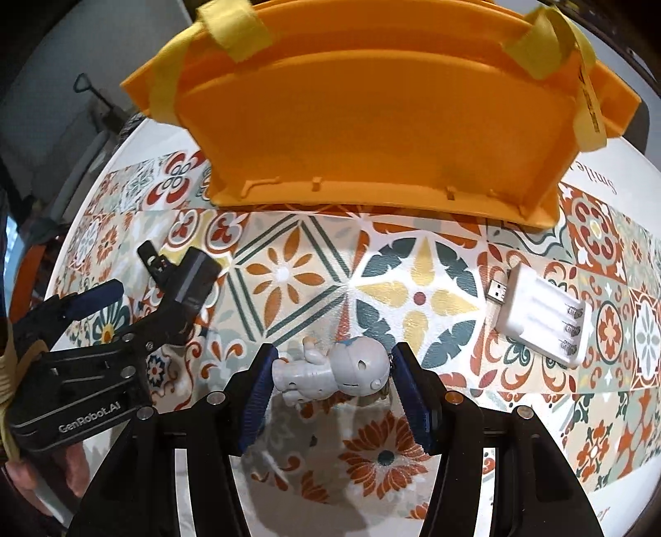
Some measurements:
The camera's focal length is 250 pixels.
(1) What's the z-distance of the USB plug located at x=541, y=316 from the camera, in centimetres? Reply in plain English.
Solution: 12.5 cm, roughly.
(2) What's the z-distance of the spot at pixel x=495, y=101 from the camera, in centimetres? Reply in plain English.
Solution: 7.7 cm, roughly.
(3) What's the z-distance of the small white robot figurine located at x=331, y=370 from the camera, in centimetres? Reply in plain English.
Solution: 10.0 cm, roughly.
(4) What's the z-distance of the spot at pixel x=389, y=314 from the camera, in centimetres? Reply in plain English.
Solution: 15.2 cm, roughly.
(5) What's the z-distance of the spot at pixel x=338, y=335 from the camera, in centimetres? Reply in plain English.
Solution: 15.2 cm, roughly.
